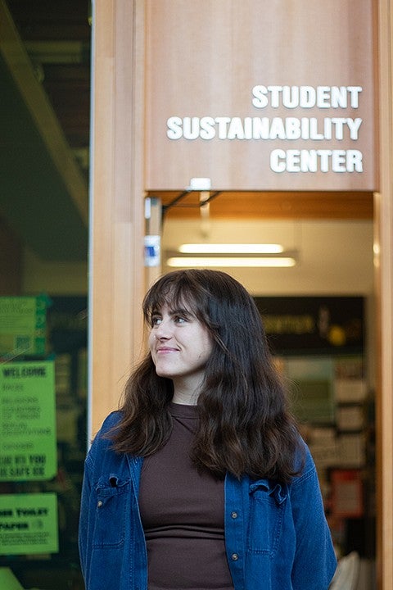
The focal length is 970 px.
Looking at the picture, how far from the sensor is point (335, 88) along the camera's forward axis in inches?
152

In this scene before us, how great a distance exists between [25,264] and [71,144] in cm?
51

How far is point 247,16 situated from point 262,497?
216 centimetres

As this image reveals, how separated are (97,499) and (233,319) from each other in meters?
0.58

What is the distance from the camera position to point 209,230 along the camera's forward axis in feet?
22.6

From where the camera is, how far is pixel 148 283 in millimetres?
3854

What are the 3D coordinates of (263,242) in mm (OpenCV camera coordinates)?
(502, -391, 7277)

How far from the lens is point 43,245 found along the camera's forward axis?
12.6 ft

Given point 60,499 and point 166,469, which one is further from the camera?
point 60,499

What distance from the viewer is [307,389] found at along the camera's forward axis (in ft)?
26.7

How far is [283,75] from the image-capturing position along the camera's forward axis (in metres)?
3.85

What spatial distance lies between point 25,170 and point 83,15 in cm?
69

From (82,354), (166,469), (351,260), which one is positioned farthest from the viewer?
(351,260)

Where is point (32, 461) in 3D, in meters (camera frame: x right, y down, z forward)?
(-0.65, 0.66, 3.82)

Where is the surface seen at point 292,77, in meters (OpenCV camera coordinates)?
(0.38, -0.87, 3.85)

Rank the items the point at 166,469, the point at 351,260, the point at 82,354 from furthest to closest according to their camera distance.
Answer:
the point at 351,260, the point at 82,354, the point at 166,469

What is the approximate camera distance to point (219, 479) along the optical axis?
2.45 m

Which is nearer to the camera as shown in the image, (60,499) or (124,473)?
(124,473)

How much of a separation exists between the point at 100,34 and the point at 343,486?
490cm

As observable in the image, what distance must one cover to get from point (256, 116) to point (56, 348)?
121 cm

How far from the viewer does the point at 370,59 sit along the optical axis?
12.7 feet

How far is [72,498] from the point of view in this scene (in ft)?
12.5

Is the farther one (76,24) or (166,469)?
(76,24)
